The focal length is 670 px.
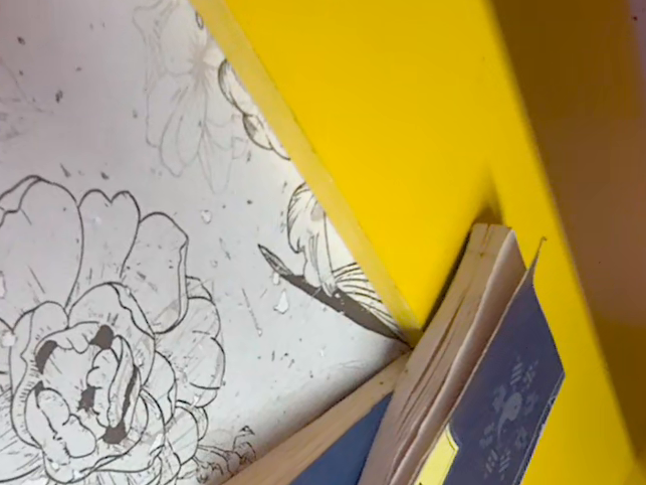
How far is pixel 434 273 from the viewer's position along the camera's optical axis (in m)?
0.300

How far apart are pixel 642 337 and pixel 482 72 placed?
282 mm

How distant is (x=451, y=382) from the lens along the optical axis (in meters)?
0.284

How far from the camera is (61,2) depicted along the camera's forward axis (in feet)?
0.538

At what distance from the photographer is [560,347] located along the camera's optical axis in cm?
40.6

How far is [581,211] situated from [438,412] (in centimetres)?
16.7

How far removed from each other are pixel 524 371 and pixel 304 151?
0.171 meters

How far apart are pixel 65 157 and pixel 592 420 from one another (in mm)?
395

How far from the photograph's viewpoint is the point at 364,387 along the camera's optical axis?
0.280 metres

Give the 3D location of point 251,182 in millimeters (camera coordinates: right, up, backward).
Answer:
(-25, 17, -222)

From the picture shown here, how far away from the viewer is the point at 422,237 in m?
0.288

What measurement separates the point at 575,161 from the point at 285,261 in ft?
0.665

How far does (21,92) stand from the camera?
0.515ft

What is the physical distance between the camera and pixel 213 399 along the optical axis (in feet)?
0.716

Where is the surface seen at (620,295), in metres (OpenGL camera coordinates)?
(0.173, -0.035, -0.467)

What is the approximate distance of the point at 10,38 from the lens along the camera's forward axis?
0.154 m

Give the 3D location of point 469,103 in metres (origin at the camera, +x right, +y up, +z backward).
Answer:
(0.053, 0.049, -0.299)
